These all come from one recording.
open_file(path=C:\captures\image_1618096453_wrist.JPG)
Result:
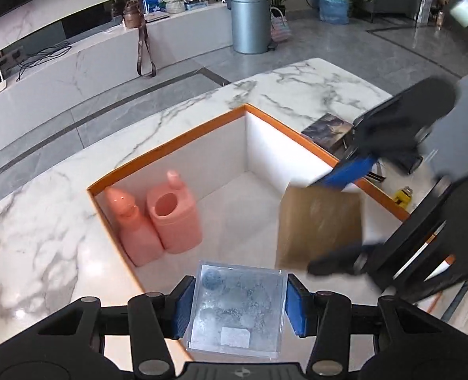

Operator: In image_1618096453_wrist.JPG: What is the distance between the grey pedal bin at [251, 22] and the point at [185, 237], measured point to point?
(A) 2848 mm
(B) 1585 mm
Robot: B
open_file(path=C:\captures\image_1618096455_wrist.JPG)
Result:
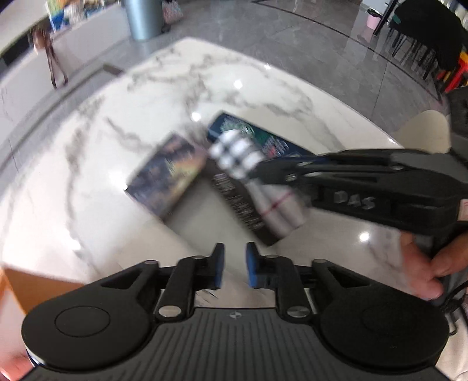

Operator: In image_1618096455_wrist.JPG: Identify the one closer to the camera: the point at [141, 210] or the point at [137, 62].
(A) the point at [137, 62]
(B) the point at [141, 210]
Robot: B
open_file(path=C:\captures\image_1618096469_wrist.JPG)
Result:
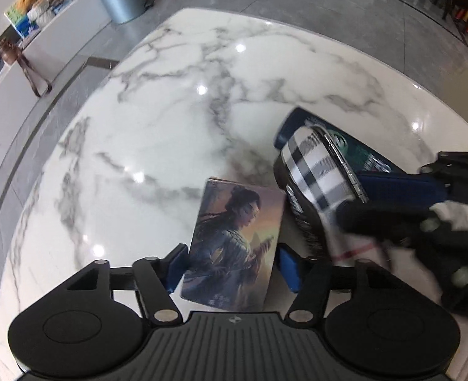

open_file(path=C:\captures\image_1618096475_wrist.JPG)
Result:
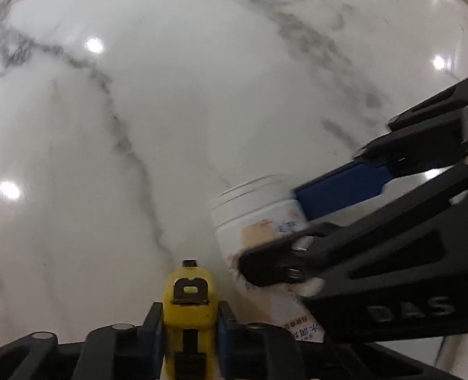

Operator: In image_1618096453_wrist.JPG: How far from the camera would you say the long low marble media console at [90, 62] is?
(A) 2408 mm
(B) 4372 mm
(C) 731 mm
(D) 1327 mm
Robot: D
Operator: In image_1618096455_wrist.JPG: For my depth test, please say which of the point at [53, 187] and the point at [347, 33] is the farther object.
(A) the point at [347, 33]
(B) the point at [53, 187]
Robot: A
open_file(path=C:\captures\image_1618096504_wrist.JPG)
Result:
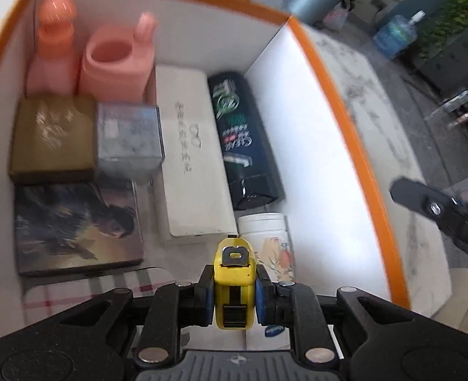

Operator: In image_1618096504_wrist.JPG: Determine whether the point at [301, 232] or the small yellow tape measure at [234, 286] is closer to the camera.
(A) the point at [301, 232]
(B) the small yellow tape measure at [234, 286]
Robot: B
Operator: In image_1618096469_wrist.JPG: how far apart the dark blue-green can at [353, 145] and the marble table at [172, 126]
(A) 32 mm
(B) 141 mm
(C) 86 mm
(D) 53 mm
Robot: B
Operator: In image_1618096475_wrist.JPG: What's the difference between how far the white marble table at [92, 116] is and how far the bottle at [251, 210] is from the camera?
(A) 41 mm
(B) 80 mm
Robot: A
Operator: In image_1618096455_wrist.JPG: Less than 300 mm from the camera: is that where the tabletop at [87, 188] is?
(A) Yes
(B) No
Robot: A
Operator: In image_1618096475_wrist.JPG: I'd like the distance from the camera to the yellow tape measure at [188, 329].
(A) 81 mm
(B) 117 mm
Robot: B
